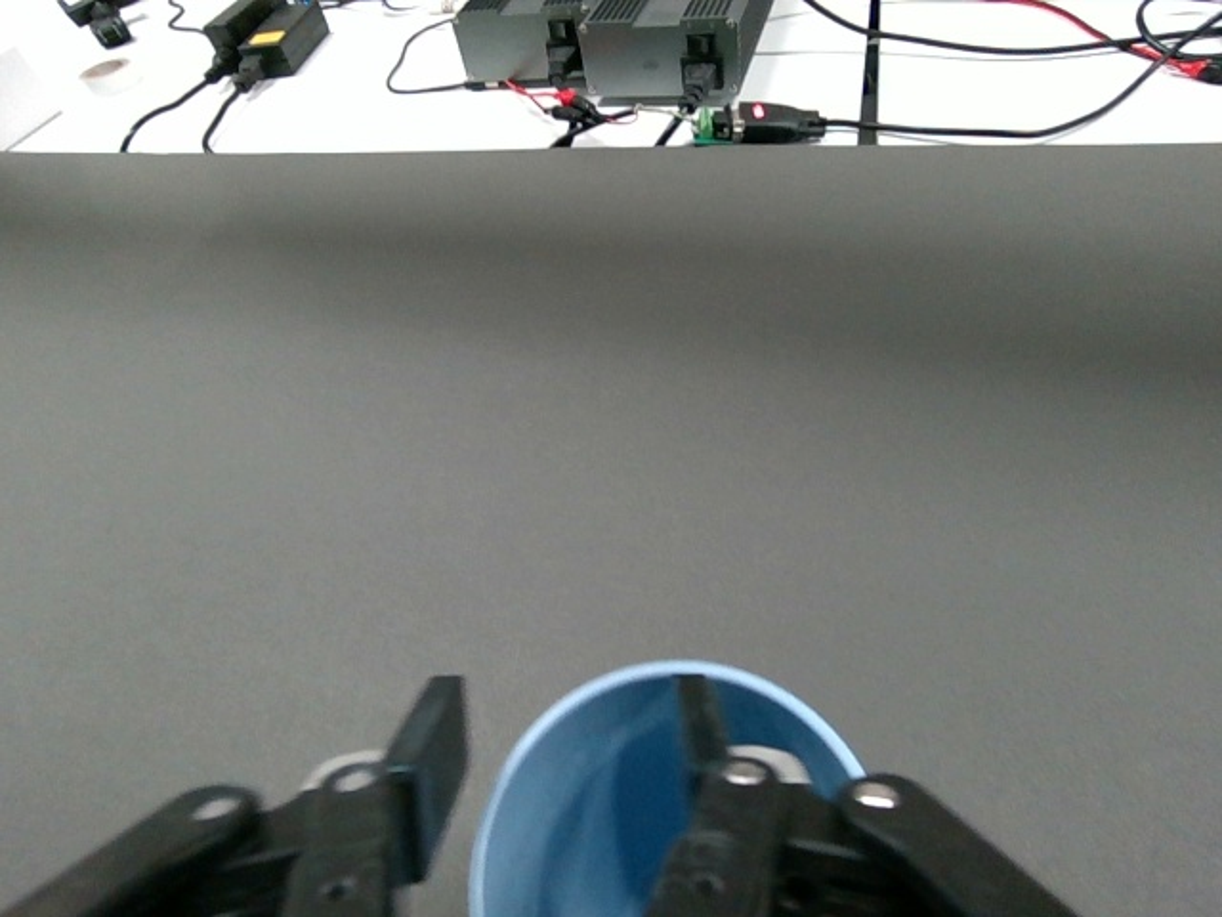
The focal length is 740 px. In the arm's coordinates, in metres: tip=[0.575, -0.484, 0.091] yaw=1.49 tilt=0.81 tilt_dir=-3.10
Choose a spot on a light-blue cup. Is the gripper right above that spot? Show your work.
Light-blue cup: at (587, 812)
Spot straight below the gripper: (570, 746)
Gap right in the picture ≈ 0.000 m
Gap up in the picture ≈ -0.007 m
Picture right, in the arm's axes = (cos(yaw), sin(yaw)) = (cos(1.49), sin(1.49)) = (0.081, 0.997)
Picture up, in the arm's axes = (-sin(yaw), cos(yaw)) = (-0.997, 0.081)
Move = gap right × picture right + gap up × picture up = 0.000 × (0.081, 0.997) + (-0.007) × (-0.997, 0.081) = (0.007, -0.001) m
New position = tip + move = (0.575, -0.484) + (0.007, -0.001) = (0.582, -0.485) m
Length of the move = √(0.007² + (-0.001)²) = 0.007 m
Lined up (within 0.02 m)? 0.007 < 0.02, so yes
